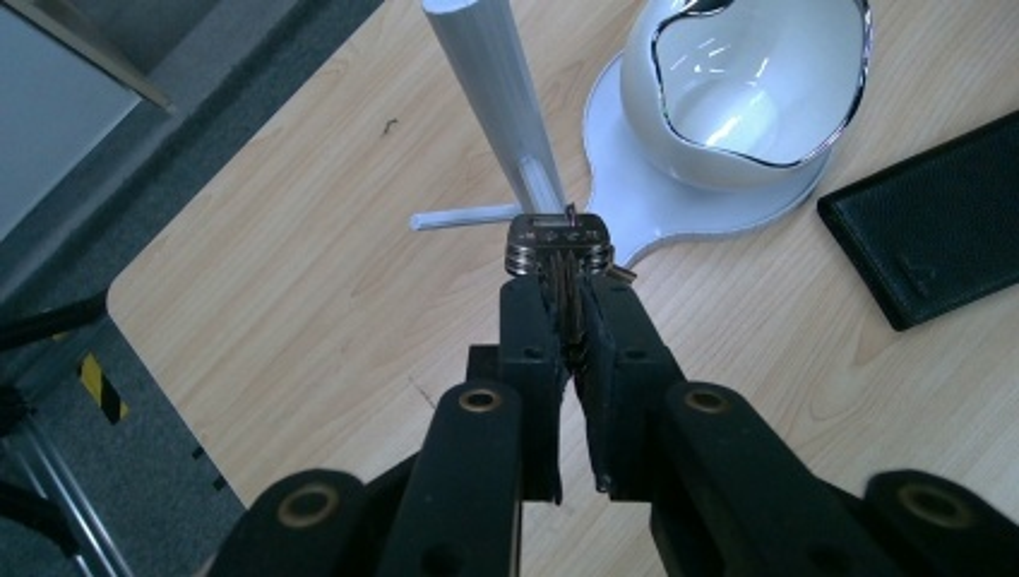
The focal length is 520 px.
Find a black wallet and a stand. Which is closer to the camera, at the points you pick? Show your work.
Black wallet: at (938, 222), depth ≈ 31.2 cm
Stand: at (501, 109), depth ≈ 14.4 cm
Compare the depths: 14.4 < 31.2
Closer: stand
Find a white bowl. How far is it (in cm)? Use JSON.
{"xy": [753, 82], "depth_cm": 35.4}
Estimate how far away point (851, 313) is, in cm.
32.2
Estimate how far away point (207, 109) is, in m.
1.259
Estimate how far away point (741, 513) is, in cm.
5.4
